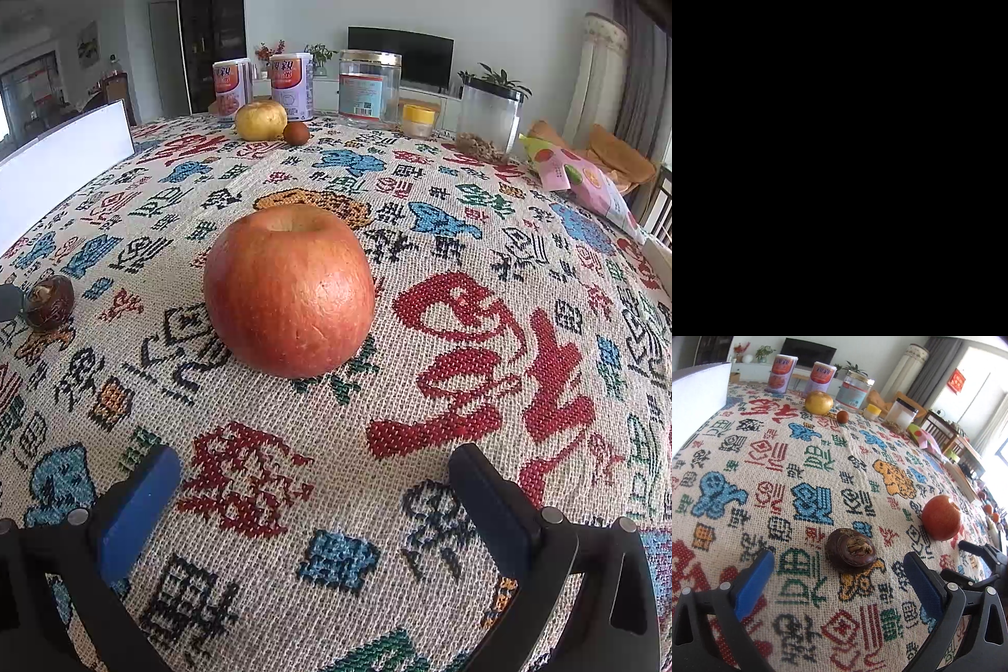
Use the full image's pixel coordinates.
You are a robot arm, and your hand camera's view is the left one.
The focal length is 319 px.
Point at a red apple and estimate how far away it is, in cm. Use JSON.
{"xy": [289, 294], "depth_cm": 9.4}
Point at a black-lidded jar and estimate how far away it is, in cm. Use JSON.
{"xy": [488, 119], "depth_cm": 28.0}
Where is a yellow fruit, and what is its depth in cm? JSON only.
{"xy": [260, 119], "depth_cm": 30.0}
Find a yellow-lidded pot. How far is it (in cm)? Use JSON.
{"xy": [420, 119], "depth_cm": 33.0}
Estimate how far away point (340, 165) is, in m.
0.270
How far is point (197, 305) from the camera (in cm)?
15.8
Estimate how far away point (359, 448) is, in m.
0.113
